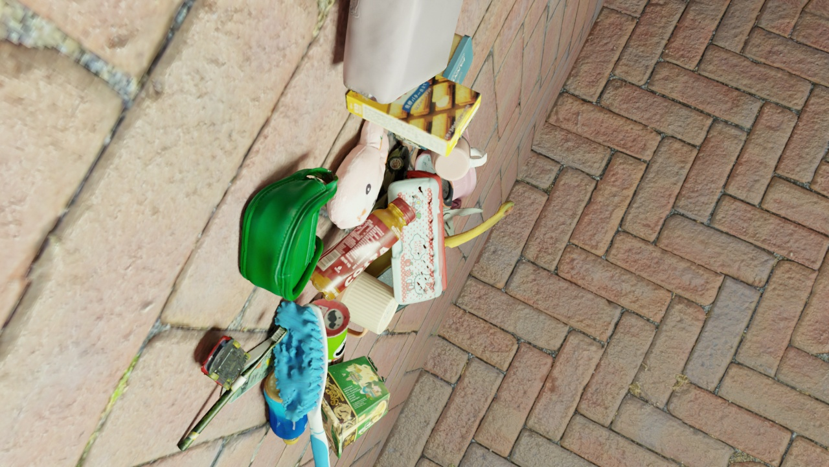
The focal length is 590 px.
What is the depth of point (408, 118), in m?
0.697
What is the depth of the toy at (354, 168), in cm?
79.9
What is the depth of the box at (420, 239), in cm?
93.9
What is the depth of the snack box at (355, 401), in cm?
94.9
